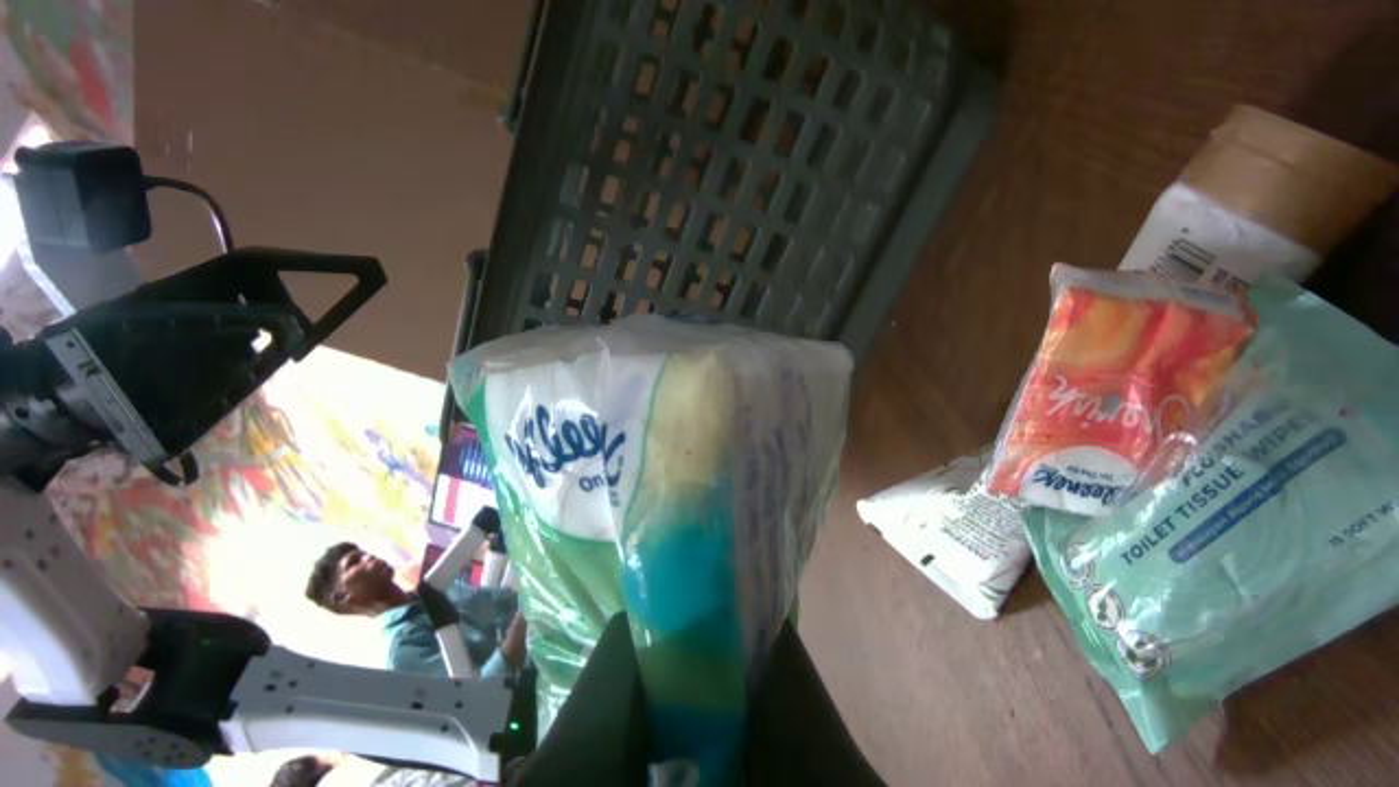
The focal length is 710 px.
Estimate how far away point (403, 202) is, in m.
0.840
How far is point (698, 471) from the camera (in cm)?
7.6
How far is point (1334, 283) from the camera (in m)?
0.214
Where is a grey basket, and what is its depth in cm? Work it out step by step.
Pixel: (750, 138)
Opposite edges: (510, 168), (958, 180)
Apparent size = √((958 − 510)² + (180 − 168)²) = 448 px
Real size ≈ 28.9 cm
Distance = focal length × real size ÷ apparent size = 710 × 28.9 ÷ 448 = 45.8 cm
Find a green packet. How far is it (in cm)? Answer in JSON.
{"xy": [1212, 580], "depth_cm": 18.5}
